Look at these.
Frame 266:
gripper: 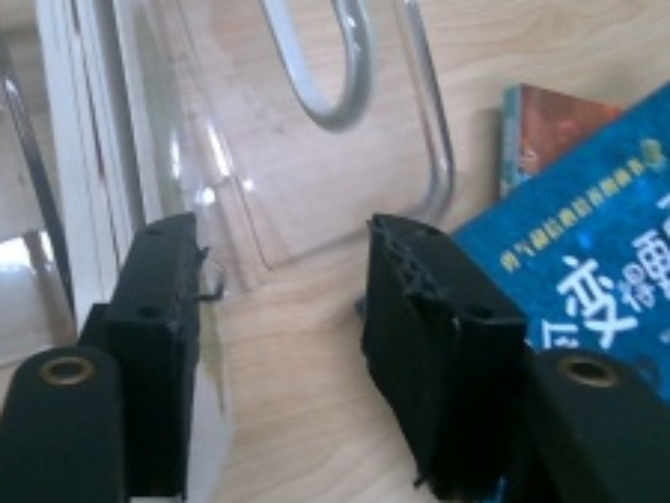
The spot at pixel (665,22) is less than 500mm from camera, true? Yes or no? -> yes
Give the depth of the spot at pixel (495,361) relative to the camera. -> 83mm
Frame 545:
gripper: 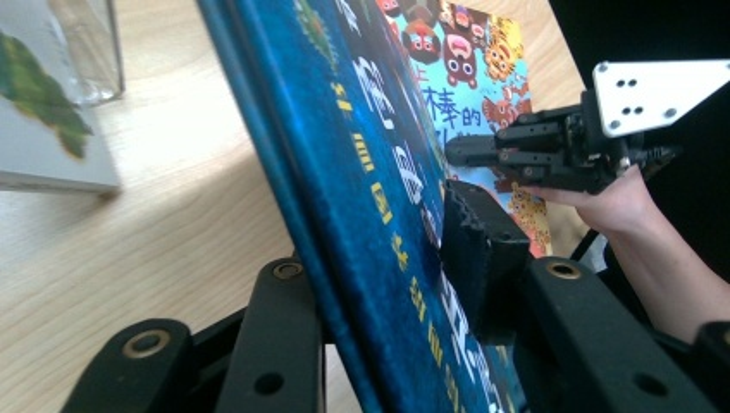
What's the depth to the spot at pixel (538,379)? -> 72mm
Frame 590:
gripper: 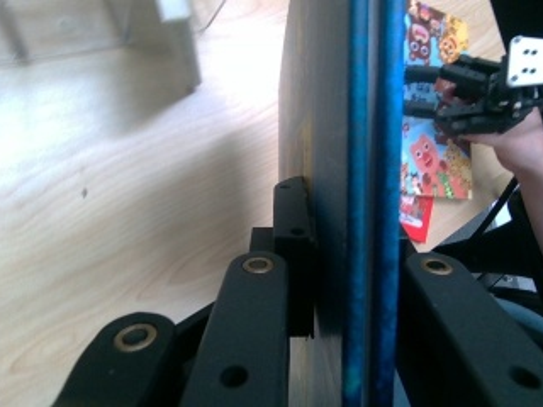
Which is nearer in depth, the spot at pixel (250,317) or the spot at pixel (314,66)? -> the spot at pixel (250,317)
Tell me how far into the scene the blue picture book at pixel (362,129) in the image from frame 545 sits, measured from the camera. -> 89mm
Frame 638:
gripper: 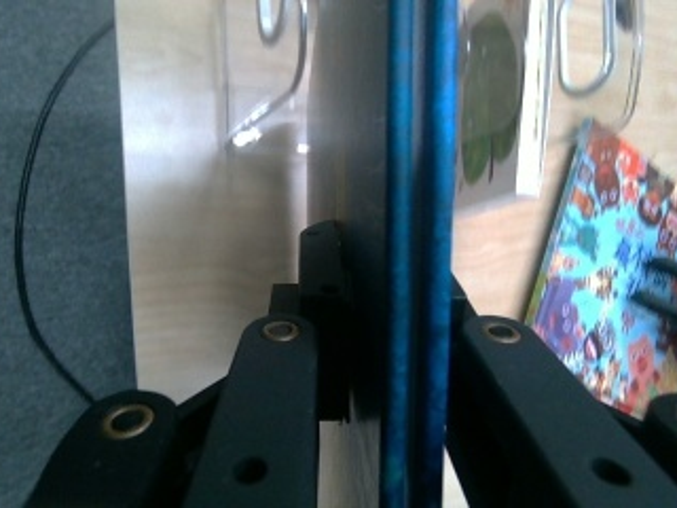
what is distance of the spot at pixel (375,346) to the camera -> 72mm
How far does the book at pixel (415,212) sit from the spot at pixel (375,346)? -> 22mm
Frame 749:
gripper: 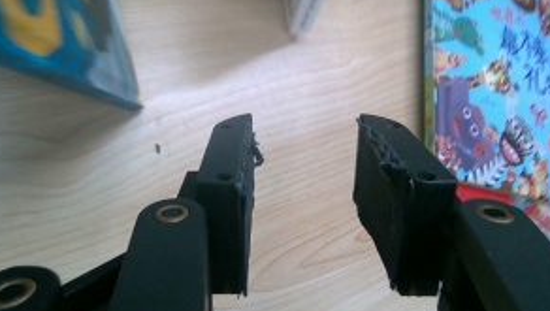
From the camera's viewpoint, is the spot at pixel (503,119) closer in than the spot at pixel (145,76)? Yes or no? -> no
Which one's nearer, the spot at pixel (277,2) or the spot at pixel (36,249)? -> the spot at pixel (36,249)
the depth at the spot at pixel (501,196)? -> 358mm
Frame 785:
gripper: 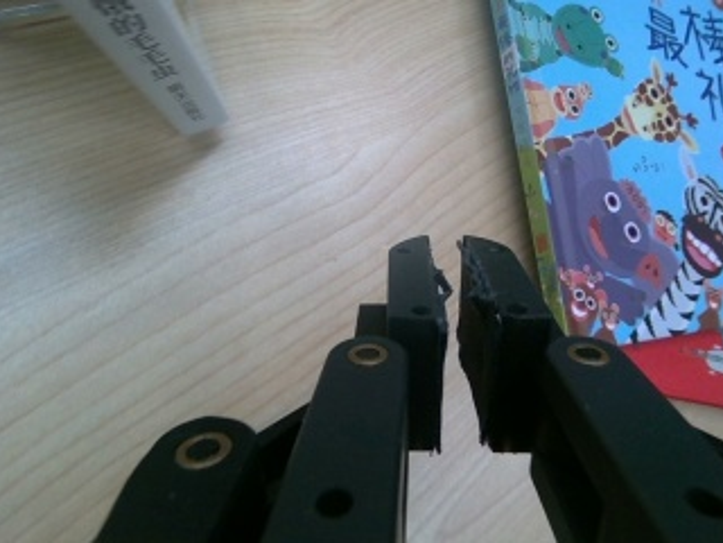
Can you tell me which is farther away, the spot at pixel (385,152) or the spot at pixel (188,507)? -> the spot at pixel (385,152)
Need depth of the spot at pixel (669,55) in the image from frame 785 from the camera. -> 232mm
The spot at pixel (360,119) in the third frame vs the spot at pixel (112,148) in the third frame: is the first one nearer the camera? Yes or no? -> yes
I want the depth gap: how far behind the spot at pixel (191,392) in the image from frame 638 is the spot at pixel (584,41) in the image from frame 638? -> 187mm
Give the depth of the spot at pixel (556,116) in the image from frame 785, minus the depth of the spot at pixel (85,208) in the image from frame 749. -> -30mm
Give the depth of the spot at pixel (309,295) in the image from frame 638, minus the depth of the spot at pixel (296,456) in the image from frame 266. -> -179mm
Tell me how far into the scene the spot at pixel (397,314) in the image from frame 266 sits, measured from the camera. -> 99mm
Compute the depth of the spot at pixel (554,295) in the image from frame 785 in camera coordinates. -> 181mm
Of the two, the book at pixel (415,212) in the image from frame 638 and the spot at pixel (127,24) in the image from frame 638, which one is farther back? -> the spot at pixel (127,24) in the image from frame 638
